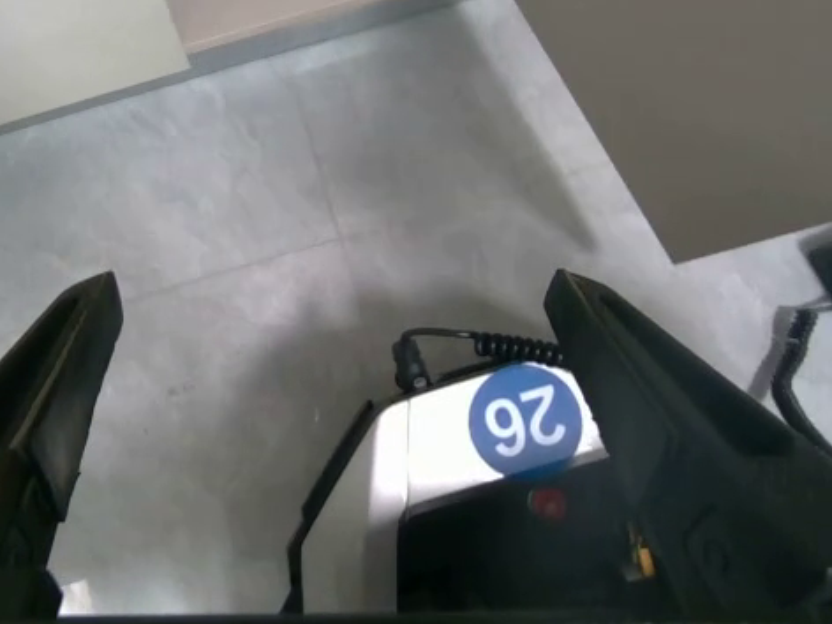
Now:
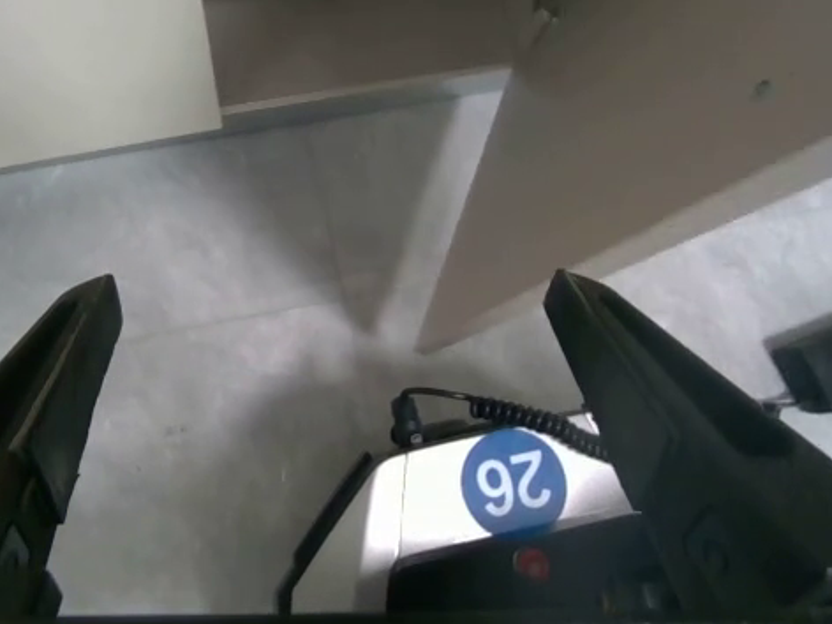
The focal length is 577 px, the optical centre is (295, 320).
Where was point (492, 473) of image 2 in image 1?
[502, 412]
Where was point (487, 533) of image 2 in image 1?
[499, 474]
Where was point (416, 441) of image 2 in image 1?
[420, 385]
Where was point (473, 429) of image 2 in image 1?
[479, 367]
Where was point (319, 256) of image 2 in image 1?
[311, 196]
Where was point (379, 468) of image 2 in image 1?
[381, 416]
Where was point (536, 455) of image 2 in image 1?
[548, 390]
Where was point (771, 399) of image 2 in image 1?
[807, 305]
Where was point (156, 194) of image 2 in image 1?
[133, 147]
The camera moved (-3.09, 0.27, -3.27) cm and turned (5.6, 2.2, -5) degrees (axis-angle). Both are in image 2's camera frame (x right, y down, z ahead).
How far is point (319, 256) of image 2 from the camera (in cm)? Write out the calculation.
Same point in image 1: (311, 196)
Lens distortion: small
Without the rotation = (311, 196) rotated by (-5.6, -2.2, 5) degrees = (297, 255)
Shift in x = 297 - 319 = -22 px
Pixels from centre = 297 - 295 = 2 px
Depth = (focal length × move right - pixels from centre × move ahead) / shift = (577 × (-3.09) - 2 × (-3.27)) / (-22) = (-1782.93 - (-6.54)) / (-22) = -1776.39 / (-22) = 80.7 cm
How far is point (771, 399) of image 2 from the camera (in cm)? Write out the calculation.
Same point in image 1: (807, 305)
Lens distortion: small
Without the rotation = (807, 305) rotated by (-5.6, -2.2, 5) degrees = (769, 404)
Shift in y = 404 - 399 = 5 px, too small to triangulate
Depth by eye ≈ 79.0 cm
